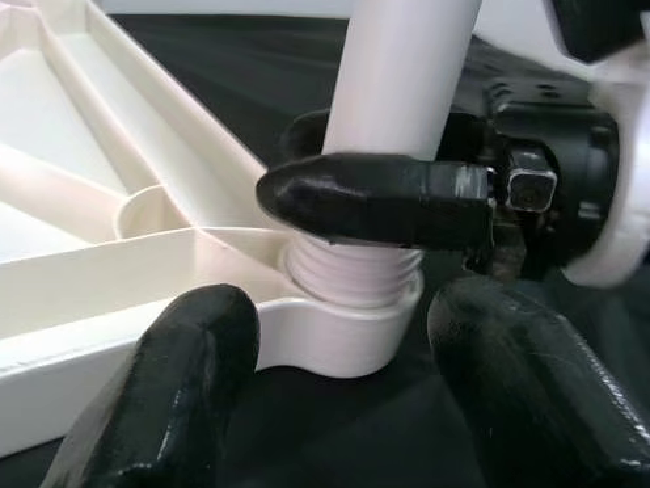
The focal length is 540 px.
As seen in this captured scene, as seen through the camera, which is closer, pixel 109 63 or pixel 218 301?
pixel 218 301

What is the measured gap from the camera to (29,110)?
23.6cm

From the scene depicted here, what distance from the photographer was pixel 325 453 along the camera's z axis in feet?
0.411

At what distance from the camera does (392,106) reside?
0.113m

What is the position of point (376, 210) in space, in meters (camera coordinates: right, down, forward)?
(0.011, -0.007, 0.112)

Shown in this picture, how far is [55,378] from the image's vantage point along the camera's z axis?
0.100 meters

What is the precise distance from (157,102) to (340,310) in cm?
16.9

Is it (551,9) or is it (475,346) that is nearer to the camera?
(475,346)

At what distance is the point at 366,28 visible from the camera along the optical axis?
11.0 cm

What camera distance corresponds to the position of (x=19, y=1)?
0.312m

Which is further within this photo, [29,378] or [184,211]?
[184,211]

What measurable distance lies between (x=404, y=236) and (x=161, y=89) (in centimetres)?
17.2

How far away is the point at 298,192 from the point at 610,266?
0.259 feet

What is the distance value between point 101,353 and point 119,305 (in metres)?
0.036

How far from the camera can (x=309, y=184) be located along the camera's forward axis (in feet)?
0.375

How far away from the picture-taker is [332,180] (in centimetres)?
11.3

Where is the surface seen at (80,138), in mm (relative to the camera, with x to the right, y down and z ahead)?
(-103, -44, 220)

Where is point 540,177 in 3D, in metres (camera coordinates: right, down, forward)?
(0.050, -0.015, 0.128)

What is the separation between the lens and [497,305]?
0.083 m

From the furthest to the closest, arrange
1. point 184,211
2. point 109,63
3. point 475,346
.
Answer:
1. point 109,63
2. point 184,211
3. point 475,346

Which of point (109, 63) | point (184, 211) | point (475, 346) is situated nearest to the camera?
point (475, 346)

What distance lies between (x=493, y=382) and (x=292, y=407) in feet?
0.236

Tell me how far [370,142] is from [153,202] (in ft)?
0.234
